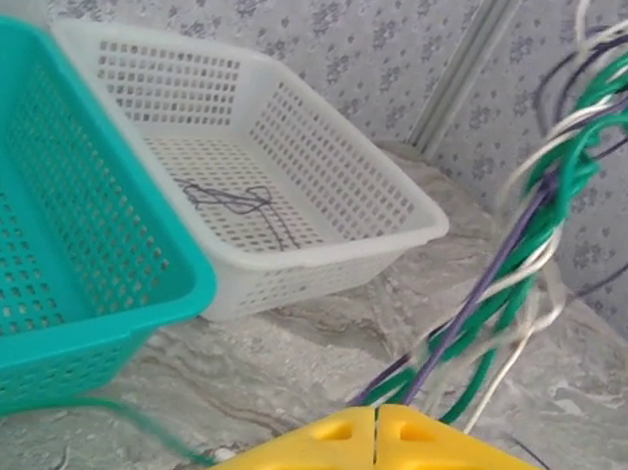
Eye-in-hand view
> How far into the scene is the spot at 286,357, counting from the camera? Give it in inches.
16.9
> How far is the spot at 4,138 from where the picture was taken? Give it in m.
0.488
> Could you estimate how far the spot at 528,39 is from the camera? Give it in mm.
821
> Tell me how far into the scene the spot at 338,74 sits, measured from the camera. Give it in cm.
77.7
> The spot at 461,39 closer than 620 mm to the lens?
Nope
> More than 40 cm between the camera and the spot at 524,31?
Yep
